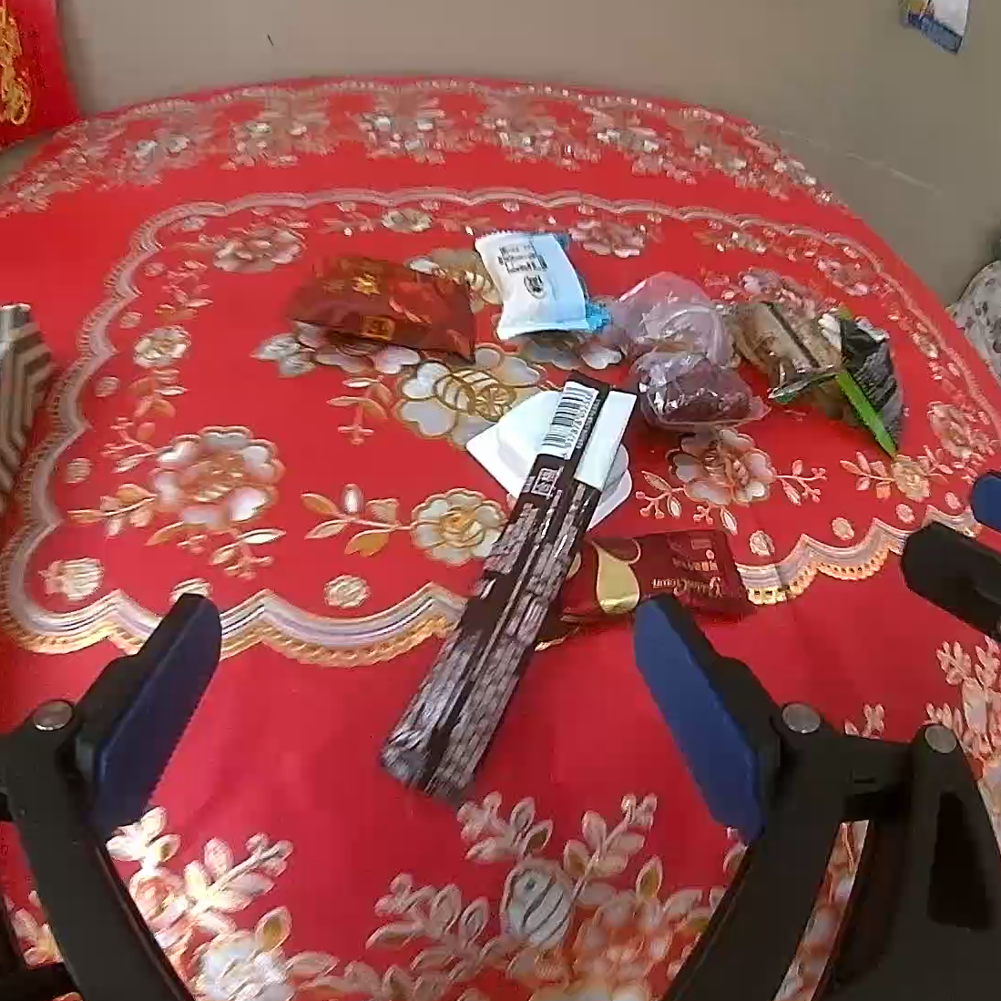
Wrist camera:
Scrolling through this picture from its lower end, which of the small dark red packet at pixel (388, 302) or the long dark bar packet at pixel (434, 750) do you come across first?
The long dark bar packet
If the two objects were slid sideways until they lined up along the camera's line of sight, which would block the other from view, the long dark bar packet at pixel (434, 750) or the small dark red packet at pixel (388, 302)?
The long dark bar packet
